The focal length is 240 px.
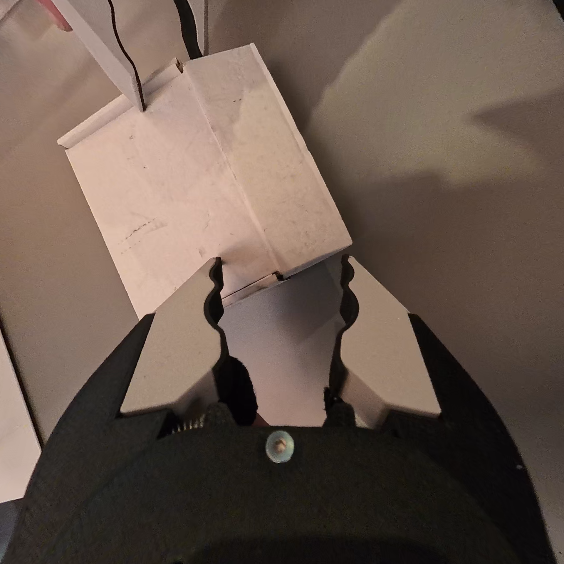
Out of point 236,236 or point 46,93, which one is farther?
point 46,93

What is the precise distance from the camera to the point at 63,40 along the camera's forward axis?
0.226m

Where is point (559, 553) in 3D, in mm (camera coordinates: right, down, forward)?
(197, 192, 168)

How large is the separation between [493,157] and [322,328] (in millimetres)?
172

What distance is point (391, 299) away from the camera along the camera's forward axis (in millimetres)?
97

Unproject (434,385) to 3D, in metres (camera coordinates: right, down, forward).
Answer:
(0.042, 0.028, 0.065)

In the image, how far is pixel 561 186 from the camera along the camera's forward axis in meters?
0.160

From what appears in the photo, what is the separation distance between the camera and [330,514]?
41 mm

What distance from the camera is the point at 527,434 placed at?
16.9 centimetres

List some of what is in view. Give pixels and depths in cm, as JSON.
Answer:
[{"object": "grey table", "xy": [457, 244], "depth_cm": 17.3}]

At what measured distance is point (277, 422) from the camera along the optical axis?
0.665 ft

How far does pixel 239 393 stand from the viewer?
0.204 m

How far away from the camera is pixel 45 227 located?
23.8cm

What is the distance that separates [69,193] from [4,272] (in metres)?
0.116

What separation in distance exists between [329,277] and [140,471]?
16.4cm

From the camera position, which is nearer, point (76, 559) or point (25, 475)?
point (76, 559)

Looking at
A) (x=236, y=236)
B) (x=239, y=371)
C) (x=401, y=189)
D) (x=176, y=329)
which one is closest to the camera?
(x=176, y=329)

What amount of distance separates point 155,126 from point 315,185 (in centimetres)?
11.3
